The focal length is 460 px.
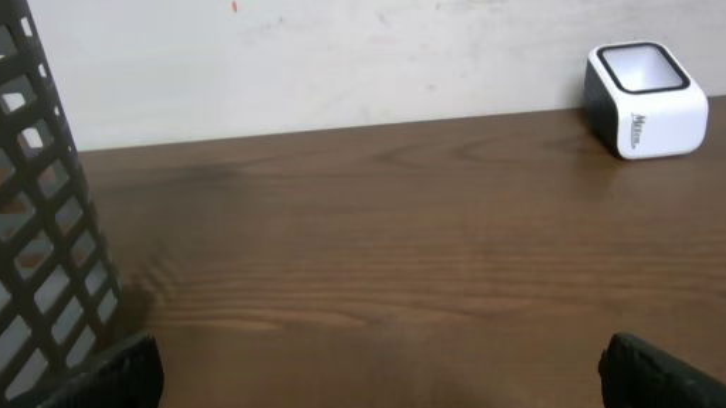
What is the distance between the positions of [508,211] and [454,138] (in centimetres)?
16.4

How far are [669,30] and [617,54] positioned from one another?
0.355 feet

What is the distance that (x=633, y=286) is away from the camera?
0.319 meters

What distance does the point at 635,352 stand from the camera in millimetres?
82

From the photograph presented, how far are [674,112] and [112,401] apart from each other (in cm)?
50.4

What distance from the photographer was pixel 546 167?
0.468 meters

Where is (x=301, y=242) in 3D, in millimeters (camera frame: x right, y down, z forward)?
(-54, 34, 412)

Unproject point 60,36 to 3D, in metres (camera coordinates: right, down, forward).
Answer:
(-0.371, -0.206, 0.567)

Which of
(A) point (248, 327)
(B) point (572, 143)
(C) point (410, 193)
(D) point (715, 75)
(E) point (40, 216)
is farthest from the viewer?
(D) point (715, 75)

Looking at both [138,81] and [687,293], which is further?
[138,81]

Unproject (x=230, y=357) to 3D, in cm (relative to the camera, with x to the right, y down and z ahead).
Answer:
(-8.9, 10.4, 31.4)

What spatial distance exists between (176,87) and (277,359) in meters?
0.423

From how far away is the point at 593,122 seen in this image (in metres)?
0.521

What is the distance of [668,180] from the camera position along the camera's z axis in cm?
42.2

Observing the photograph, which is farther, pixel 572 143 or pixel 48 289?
pixel 572 143

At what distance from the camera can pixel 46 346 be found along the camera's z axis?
242 millimetres

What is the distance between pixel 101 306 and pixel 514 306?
0.895 feet

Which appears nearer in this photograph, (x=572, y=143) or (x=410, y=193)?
(x=410, y=193)

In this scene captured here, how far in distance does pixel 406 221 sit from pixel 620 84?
26.1cm

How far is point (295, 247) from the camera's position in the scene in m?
0.409

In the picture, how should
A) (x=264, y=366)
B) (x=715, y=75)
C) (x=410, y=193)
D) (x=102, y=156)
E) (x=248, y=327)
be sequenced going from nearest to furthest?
(x=264, y=366) < (x=248, y=327) < (x=410, y=193) < (x=715, y=75) < (x=102, y=156)

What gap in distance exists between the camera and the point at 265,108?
60.3 cm

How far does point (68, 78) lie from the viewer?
59.4cm
